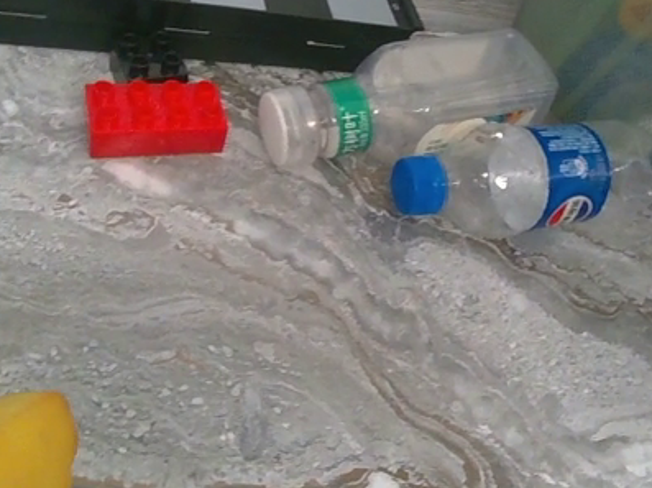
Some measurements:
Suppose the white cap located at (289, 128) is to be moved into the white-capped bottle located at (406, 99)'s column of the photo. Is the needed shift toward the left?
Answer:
no
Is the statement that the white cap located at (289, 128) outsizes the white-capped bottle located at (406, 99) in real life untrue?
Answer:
yes
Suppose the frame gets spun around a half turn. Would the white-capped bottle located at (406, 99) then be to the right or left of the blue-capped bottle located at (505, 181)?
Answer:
right
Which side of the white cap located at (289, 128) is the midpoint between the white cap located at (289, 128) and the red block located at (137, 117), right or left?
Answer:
left
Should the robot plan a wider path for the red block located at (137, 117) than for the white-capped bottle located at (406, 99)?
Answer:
no
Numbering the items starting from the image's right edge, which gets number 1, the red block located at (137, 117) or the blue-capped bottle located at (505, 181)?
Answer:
the blue-capped bottle
